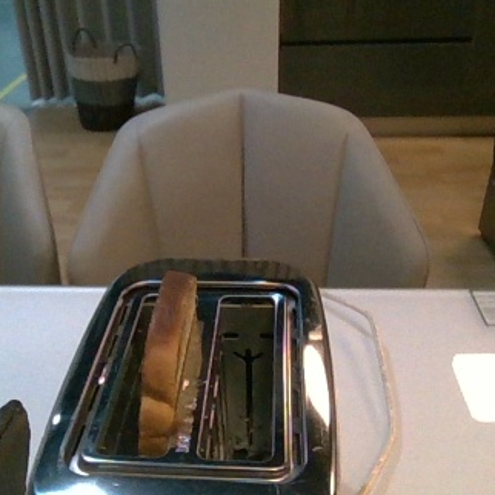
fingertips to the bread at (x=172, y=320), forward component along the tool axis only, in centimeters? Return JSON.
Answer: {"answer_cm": 21.5}
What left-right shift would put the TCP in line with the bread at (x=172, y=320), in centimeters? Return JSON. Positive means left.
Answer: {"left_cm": 4.1}
